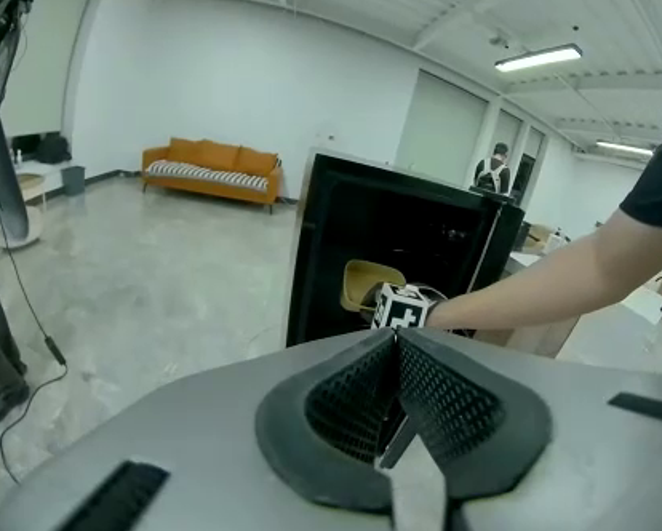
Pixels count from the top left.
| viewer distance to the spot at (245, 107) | 10 ft |
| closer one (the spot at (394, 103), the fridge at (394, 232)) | The fridge at (394, 232) |
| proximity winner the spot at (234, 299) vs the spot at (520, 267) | The spot at (520, 267) |
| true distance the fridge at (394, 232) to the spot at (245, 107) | 12 ft |
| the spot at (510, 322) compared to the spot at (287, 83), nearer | The spot at (510, 322) |
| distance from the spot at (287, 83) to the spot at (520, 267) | 12 ft |
